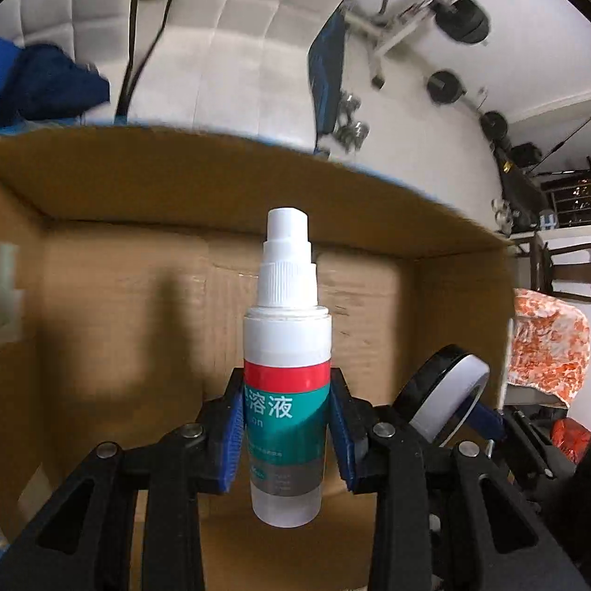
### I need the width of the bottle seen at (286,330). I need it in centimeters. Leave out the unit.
2.9

